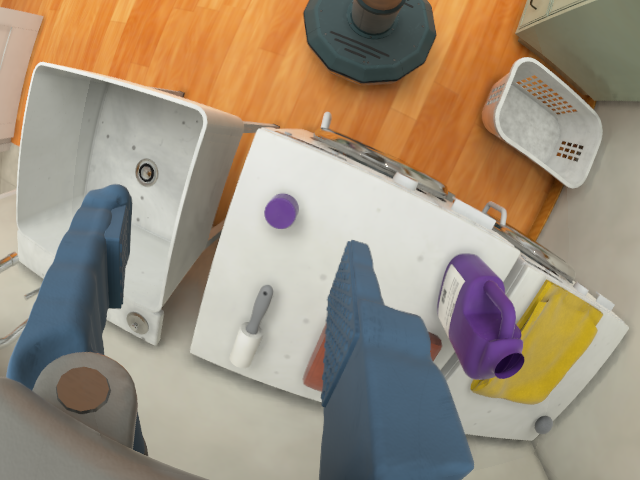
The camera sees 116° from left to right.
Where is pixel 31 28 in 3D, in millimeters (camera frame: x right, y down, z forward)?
(-1790, -1312, 1047)

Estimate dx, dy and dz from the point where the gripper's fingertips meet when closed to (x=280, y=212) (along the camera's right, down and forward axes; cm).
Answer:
(-7.6, -6.1, 40.4)

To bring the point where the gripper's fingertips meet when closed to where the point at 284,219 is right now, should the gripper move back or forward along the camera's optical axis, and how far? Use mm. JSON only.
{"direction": "forward", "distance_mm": 408}

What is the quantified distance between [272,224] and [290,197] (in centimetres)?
5.9

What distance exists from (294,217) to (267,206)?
0.168ft

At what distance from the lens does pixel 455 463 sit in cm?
4.2

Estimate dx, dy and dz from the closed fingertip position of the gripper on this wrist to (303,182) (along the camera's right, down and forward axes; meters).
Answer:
(-0.037, -0.118, 0.424)

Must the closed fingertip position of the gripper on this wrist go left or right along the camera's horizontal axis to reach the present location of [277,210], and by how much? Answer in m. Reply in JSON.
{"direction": "left", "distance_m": 0.081}

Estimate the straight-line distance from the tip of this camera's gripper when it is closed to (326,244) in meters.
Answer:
0.462

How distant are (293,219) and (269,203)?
0.050m

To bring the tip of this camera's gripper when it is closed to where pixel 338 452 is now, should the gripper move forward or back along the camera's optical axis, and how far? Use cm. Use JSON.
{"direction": "back", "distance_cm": 8.5}

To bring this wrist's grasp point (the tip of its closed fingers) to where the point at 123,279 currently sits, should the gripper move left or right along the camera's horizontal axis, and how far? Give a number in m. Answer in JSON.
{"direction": "left", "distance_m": 0.080}

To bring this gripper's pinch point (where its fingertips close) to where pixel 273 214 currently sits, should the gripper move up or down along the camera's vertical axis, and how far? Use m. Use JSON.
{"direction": "up", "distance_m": 0.058}

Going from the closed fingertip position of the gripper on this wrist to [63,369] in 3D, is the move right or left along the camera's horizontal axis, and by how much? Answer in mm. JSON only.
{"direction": "left", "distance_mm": 53}

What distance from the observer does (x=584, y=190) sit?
1.104 meters

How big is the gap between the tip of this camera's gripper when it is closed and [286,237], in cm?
46.7

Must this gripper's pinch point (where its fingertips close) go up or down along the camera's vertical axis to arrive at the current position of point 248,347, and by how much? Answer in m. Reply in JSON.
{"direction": "down", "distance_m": 0.217}

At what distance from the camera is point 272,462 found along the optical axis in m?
0.571

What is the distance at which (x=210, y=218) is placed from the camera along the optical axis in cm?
88.7

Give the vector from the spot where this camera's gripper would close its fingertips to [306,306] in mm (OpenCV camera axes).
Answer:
(-36, 126, 512)
